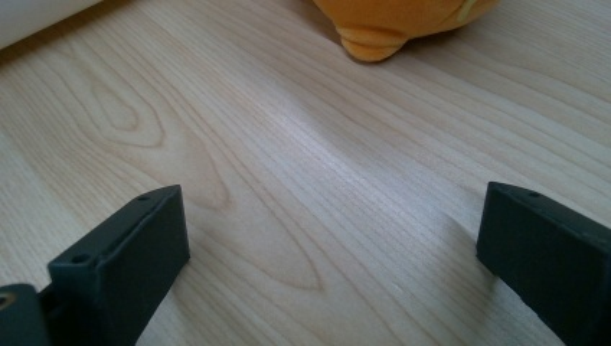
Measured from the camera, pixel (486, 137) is 11.8 cm away.
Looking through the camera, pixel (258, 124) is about 12.0 cm away.
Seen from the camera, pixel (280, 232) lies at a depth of 10.1 cm.
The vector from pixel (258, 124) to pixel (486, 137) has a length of 8.7 cm.
